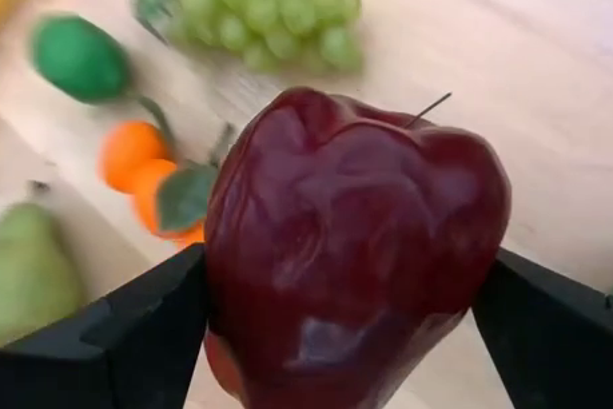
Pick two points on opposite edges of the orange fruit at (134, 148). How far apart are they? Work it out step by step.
Physical size ≈ 4.1 cm
Endpoints: (103, 177), (157, 129)
Size in the image = √((157 − 103)² + (177 − 129)²) = 72 px
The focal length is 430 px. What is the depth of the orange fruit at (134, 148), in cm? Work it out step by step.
Depth = focal length × physical size / size in the image = 430 × 4.1 / 72 = 24.5 cm
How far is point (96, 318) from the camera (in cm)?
6.6
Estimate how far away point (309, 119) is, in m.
0.087
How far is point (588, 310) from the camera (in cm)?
6.8
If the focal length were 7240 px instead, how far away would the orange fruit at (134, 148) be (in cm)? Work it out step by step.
Depth = focal length × physical size / size in the image = 7240 × 4.1 / 72 = 412.3 cm
